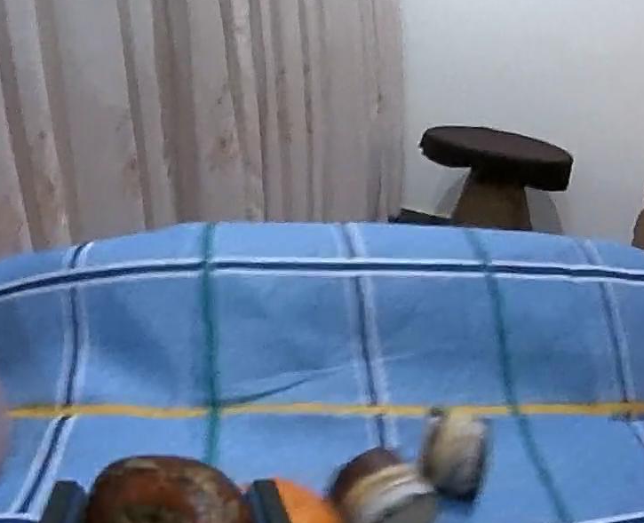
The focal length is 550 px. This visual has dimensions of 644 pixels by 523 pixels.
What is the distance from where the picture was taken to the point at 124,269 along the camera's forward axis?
0.925 ft

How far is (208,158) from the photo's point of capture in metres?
1.27

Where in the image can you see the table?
(358,321)

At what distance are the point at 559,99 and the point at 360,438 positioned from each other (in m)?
2.42

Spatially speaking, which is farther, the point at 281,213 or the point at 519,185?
the point at 519,185

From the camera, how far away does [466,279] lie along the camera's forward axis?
0.29 meters

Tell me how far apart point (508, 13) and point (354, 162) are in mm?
1058

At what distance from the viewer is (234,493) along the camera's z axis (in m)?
0.10

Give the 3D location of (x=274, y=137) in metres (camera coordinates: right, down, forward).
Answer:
(-0.121, -0.356, 1.533)

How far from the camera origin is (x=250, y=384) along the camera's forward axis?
25.9 cm

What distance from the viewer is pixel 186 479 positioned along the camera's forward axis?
96 millimetres

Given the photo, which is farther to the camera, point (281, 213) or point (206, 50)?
point (281, 213)

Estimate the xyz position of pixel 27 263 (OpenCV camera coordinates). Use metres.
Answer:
(-0.174, -0.003, 0.291)

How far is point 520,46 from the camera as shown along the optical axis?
7.297ft

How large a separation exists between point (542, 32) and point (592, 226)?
0.89 meters

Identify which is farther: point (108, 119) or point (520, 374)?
point (108, 119)

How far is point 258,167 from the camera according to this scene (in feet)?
4.88

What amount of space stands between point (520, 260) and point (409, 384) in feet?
0.34
